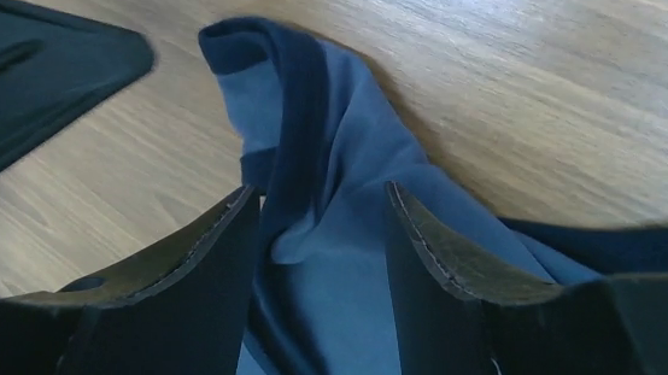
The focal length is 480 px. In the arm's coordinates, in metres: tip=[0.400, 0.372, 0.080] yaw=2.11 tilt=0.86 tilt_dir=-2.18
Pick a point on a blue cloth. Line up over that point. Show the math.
Blue cloth: pixel (327, 140)
Where the gripper would land: (348, 180)
Gap right in the picture ≈ -0.008 m
Gap up in the picture ≈ 0.014 m
Picture right, in the arm's axes = (cos(yaw), sin(yaw)) = (cos(2.11), sin(2.11)) = (-0.513, 0.858)
Picture up, in the arm's axes = (-sin(yaw), cos(yaw)) = (-0.858, -0.513)
Move = gap right · picture right + gap up · picture up = -0.008 · (-0.513, 0.858) + 0.014 · (-0.858, -0.513) = (-0.008, -0.014) m
New position = tip + move = (0.400, 0.372) + (-0.008, -0.014) = (0.392, 0.358) m
Length of the move = √((-0.008)² + (-0.014)²) = 0.016 m
Lined up to begin with (within 0.02 m)? 0.016 < 0.02, so yes
